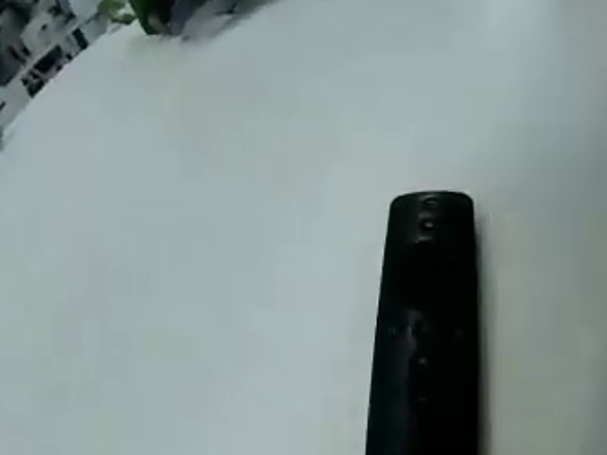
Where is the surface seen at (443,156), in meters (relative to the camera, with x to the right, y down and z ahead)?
(0.072, -0.040, 0.195)

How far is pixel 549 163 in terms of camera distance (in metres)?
0.172

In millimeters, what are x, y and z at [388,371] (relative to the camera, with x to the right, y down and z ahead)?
(25, 45, 111)

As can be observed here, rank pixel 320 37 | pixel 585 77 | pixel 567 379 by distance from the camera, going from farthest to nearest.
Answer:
pixel 320 37 → pixel 585 77 → pixel 567 379

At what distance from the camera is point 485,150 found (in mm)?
190

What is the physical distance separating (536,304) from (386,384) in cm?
7.2

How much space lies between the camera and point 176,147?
283 mm

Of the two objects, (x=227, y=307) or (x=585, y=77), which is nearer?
(x=227, y=307)

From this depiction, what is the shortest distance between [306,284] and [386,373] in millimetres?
67

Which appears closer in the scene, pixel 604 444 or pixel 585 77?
pixel 604 444

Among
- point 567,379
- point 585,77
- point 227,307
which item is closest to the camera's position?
point 567,379

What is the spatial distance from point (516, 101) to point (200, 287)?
215mm

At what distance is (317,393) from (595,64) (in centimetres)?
30.8

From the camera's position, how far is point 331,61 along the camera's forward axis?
0.980 feet

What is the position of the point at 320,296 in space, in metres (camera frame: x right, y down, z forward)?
(0.007, 0.030, 0.164)

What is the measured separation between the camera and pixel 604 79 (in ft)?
0.690

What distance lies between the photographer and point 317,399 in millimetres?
137

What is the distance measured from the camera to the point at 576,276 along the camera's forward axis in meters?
0.130

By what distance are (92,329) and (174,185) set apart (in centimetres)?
10.4

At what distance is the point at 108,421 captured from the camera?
6.37 inches

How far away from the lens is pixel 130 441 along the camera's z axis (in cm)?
15.2

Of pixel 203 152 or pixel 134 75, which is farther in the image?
pixel 134 75

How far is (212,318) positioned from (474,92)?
20.7 centimetres
